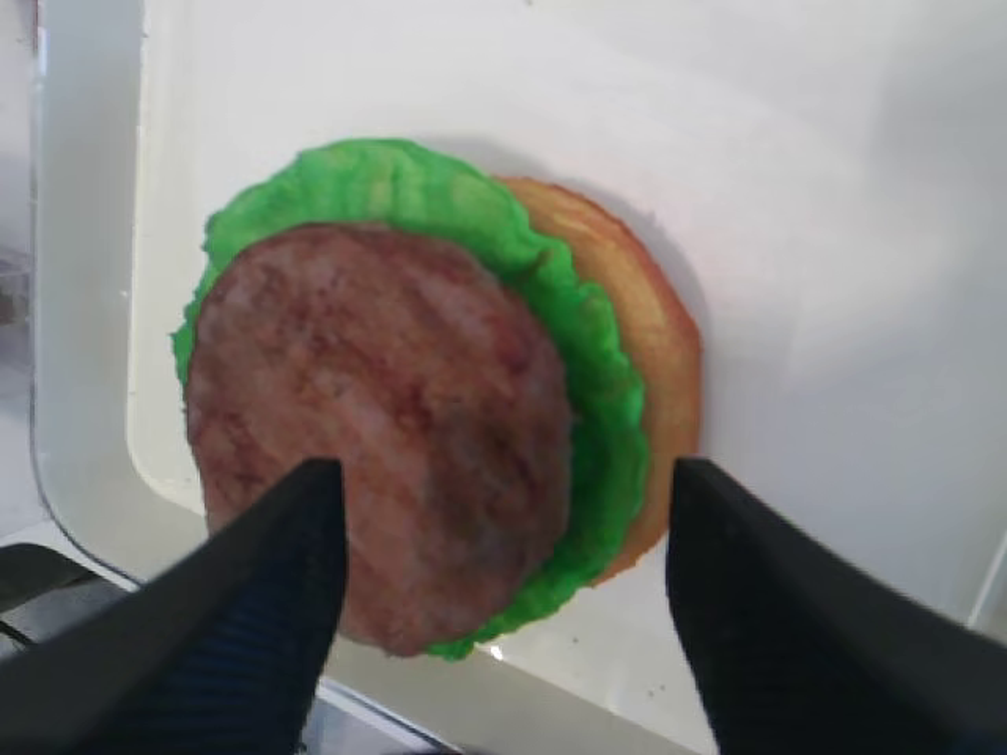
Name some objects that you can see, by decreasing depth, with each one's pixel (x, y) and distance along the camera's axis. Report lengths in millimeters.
green lettuce leaf: [402, 184], 161 mm
white tray: [818, 184], 147 mm
brown meat patty: [394, 356], 139 mm

